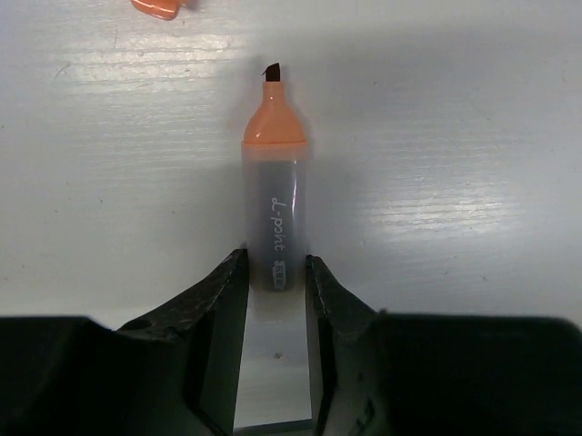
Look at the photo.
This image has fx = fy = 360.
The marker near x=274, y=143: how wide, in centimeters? 2.3
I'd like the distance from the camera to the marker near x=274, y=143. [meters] 0.125
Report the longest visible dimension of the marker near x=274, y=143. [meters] 0.085
